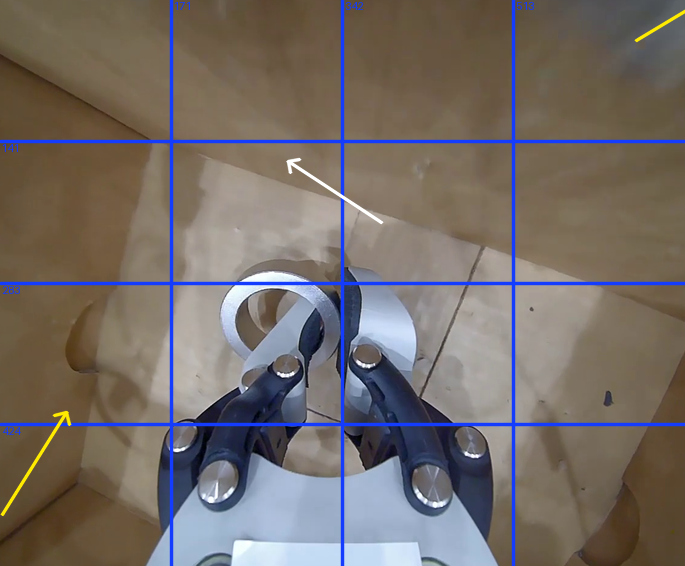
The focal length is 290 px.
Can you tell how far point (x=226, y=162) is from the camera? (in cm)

About 13.9 centimeters

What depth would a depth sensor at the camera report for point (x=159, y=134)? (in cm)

About 12.9 centimeters

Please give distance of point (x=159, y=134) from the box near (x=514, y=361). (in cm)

About 19.8 centimeters

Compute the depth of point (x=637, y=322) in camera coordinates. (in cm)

About 13.1 centimeters

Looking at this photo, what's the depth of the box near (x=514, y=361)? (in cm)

About 13.8 centimeters

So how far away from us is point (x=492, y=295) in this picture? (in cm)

About 13.6 centimeters

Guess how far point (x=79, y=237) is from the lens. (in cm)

About 12.3 centimeters

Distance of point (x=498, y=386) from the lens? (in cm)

About 14.0 centimeters

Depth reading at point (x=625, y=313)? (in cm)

About 13.1 centimeters

